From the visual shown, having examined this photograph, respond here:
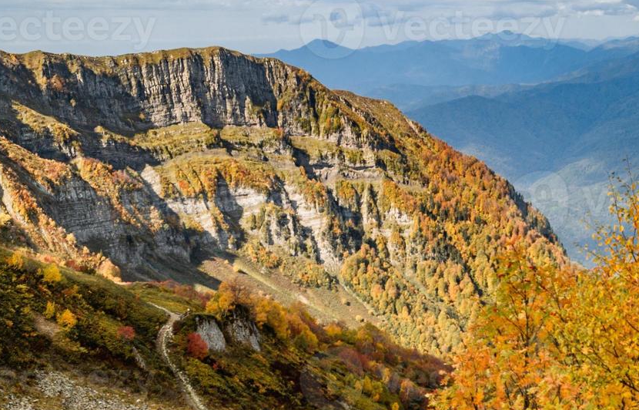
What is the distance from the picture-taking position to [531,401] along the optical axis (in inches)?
556

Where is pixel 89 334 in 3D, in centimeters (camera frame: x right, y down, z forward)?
(-2809, 1626, 8110)

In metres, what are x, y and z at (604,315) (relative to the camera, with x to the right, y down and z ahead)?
(6.03, 2.34, 12.18)

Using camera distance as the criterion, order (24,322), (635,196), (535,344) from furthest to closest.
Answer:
(24,322)
(535,344)
(635,196)

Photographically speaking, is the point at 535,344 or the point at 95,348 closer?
the point at 535,344

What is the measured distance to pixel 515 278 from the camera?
1511 centimetres

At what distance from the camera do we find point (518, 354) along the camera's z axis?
13.3 metres

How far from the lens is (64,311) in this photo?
81134 millimetres

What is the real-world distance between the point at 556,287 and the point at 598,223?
215 centimetres

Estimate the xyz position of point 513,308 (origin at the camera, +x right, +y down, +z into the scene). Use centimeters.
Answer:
(502, 267, 1517)

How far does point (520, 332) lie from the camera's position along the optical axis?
14.8 metres

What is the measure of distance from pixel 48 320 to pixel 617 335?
255 ft

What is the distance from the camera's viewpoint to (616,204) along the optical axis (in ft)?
40.1

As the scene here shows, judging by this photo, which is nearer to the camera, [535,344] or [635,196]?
[635,196]

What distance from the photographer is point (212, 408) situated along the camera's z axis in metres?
81.3

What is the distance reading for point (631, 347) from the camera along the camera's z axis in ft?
37.1

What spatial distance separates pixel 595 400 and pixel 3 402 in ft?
199

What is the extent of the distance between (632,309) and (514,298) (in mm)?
3484

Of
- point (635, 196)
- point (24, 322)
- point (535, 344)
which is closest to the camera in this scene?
point (635, 196)

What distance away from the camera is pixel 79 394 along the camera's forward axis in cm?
6820

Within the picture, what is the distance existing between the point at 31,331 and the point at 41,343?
204 centimetres

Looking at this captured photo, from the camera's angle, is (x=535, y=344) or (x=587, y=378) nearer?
(x=587, y=378)

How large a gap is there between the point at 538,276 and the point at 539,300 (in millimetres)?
709
